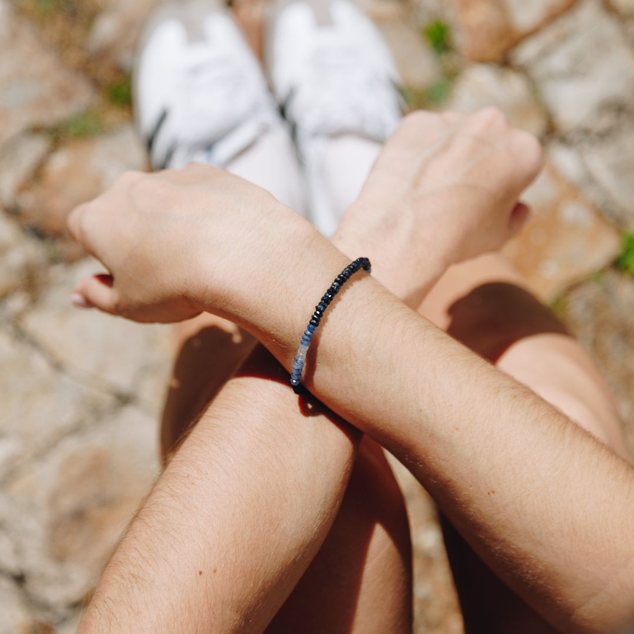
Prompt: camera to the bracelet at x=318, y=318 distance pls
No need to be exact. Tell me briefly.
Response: The bracelet at x=318, y=318 appears at a camera distance of 36 cm.

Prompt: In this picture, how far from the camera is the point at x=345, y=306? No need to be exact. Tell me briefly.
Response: The distance between the lens and the point at x=345, y=306 is 37 cm.

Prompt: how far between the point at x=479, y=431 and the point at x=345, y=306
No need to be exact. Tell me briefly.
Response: The real-world distance between the point at x=479, y=431 and the point at x=345, y=306 is approximately 7 cm.

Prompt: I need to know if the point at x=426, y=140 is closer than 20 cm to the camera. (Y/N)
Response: N

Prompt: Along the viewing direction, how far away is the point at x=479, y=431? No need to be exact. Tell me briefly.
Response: Measured from the camera, the point at x=479, y=431 is 34 cm away.

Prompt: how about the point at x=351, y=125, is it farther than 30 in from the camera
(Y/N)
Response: N

